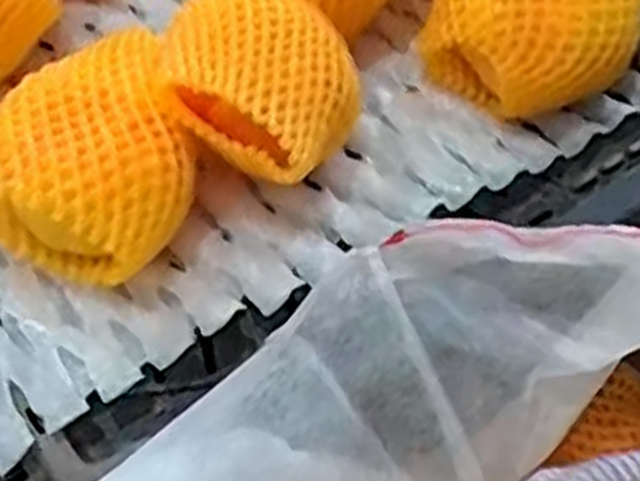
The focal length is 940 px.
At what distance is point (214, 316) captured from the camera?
0.378m

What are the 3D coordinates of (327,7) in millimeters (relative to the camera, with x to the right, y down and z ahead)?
(4, -110, 449)

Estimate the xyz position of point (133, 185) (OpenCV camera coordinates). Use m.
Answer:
(-0.074, -0.022, 0.372)

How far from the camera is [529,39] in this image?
1.414 feet

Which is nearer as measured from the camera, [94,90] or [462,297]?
[462,297]

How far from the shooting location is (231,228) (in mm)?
415

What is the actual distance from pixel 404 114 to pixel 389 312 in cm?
16.0

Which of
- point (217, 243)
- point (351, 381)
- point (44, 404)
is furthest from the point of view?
point (217, 243)

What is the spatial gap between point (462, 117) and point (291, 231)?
0.358 ft

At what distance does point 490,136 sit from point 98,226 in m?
0.194

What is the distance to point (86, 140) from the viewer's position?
0.376 m

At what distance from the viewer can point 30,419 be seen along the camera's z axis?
35.9cm

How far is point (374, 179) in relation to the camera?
0.428 meters

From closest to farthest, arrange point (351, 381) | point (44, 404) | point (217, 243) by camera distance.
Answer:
point (351, 381)
point (44, 404)
point (217, 243)

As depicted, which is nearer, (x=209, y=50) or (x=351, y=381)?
(x=351, y=381)

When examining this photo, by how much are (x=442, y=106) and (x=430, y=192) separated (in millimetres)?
63

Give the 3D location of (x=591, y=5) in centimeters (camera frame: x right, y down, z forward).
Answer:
(12.3, -10.6, 43.5)

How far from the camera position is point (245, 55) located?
15.10 inches

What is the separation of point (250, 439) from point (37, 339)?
114 millimetres

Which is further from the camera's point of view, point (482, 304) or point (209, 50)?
point (209, 50)

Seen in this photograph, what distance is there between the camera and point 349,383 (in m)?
0.324

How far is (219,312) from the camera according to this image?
0.378m

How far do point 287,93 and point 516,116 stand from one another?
129mm
